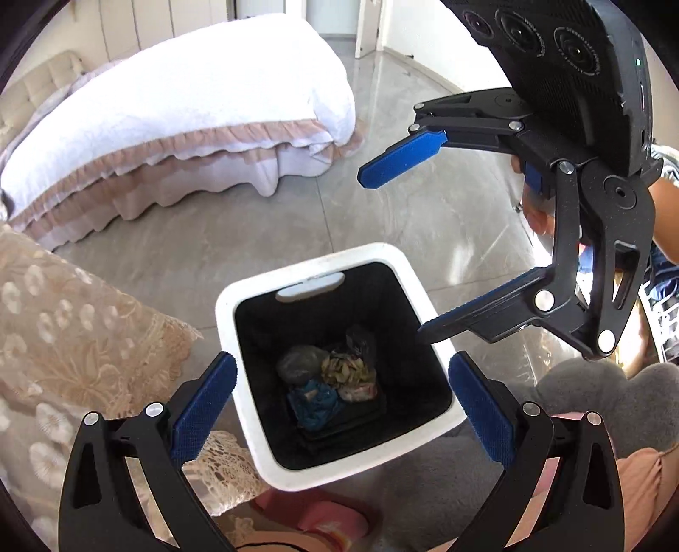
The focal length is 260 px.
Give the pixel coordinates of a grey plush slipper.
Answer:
(594, 399)

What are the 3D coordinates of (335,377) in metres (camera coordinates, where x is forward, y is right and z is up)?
(0.432, -0.009, -0.160)

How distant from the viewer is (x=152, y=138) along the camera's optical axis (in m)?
0.44

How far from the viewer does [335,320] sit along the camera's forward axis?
406 mm

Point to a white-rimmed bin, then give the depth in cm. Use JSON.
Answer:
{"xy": [322, 263], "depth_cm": 26.7}

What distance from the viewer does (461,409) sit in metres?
0.20

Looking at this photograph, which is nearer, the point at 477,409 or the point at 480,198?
the point at 477,409

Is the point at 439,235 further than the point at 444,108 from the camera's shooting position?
Yes

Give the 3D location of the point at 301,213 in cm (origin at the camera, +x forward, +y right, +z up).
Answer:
(68.5, -10.4, 19.2)

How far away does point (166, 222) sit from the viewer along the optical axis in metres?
0.66

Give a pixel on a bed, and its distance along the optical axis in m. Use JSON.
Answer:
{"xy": [169, 110], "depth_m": 0.395}

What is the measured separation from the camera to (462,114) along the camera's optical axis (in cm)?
11.7

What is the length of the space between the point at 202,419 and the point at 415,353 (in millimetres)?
247

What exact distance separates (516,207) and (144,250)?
4.236 ft

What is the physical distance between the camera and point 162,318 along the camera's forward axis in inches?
11.06

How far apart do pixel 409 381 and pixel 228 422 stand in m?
0.36

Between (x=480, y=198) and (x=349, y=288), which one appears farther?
(x=480, y=198)

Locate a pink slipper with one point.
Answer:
(331, 522)

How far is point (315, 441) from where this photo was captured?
0.40 metres

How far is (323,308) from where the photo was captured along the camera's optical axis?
34.9 centimetres

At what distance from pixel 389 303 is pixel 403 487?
30.3cm
